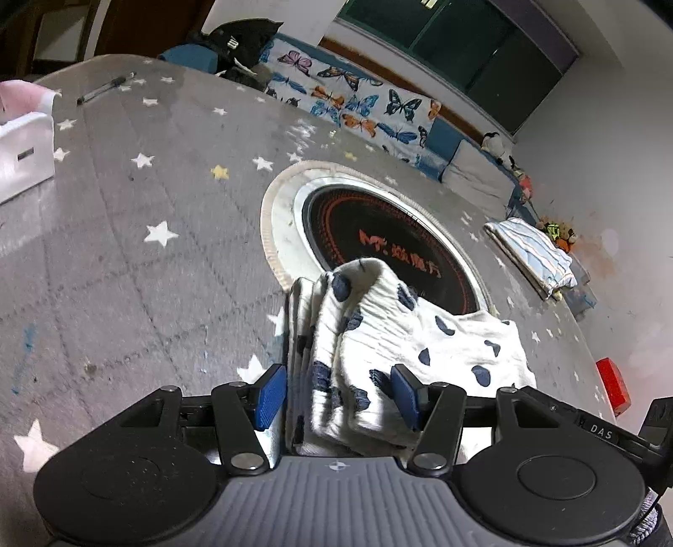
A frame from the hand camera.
**0.6m — is the round inset hob near (378, 235) closer than that to the camera? Answer in JSON.**
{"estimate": true}

**Taking depth into account, what's the distance between the spot at (344, 415) and the spot at (534, 280) in metres? Answer in JSON.**
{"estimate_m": 0.576}

**Please tell me the depth of the spot at (344, 415) as seen from the camera. Report lengths in metres. Answer in JSON.**
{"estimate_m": 0.128}

**Is the camera more than 0.085m away from the spot at (319, 303)? Answer in JSON.**
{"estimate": true}

**Compare the spot at (247, 66) with the spot at (328, 83): which one is closer to the camera? Answer in JSON.**
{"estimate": "spot at (247, 66)"}

**How far is the spot at (534, 280) from me, looking through this camera in metres? Answer in JSON.**
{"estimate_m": 0.545}

